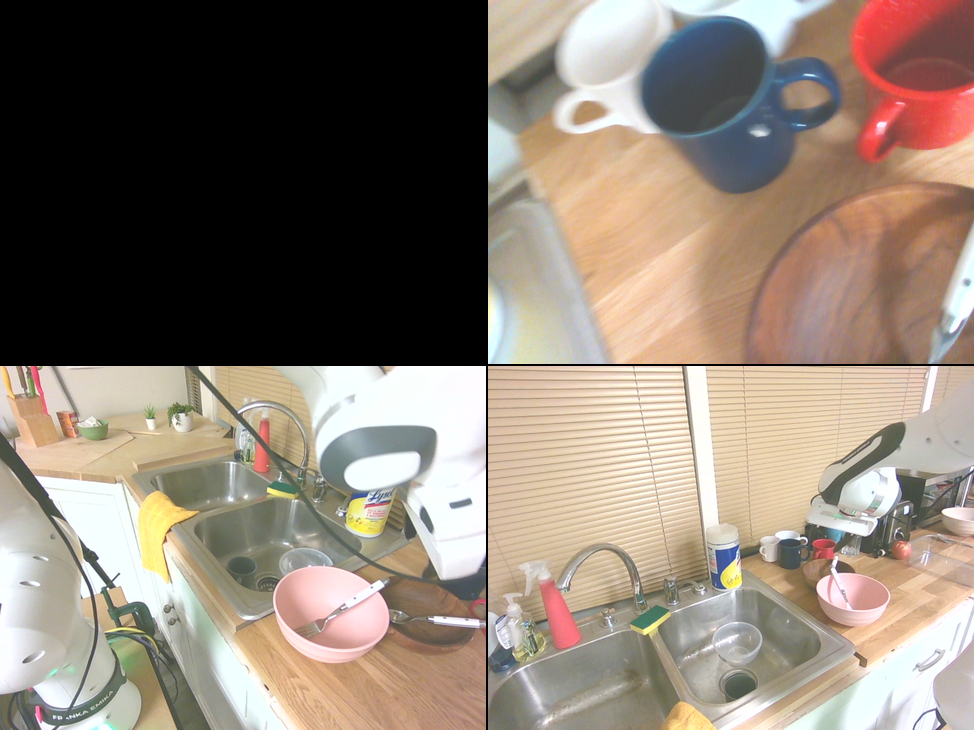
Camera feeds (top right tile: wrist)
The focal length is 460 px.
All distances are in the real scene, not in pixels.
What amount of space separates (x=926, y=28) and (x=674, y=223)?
0.731ft

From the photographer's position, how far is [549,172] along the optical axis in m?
0.410

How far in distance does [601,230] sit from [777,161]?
155 millimetres

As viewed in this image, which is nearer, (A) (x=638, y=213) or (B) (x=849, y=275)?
(B) (x=849, y=275)

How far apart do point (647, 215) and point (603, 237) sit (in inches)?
1.61

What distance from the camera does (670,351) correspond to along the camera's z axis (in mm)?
317

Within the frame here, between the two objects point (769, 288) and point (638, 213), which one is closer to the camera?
point (769, 288)

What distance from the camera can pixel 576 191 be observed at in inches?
15.51

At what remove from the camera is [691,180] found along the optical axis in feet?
1.189

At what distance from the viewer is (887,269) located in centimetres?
27.4

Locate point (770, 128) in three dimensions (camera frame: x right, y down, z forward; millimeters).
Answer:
(24, -34, 284)

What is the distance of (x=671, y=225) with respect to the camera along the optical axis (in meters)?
0.353

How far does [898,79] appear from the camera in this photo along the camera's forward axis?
13.18 inches

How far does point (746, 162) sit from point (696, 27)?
0.092 m

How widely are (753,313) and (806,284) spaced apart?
0.037 metres

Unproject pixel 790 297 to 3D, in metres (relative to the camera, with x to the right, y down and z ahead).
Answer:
(0.035, 0.067, 0.270)

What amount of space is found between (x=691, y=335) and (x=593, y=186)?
6.10 inches

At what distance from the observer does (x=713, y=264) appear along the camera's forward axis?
1.078ft

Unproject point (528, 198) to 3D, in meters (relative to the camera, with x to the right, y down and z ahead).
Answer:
(-0.176, 0.014, 0.405)

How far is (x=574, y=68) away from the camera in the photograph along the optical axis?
1.078 ft

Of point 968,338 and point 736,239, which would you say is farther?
point 736,239
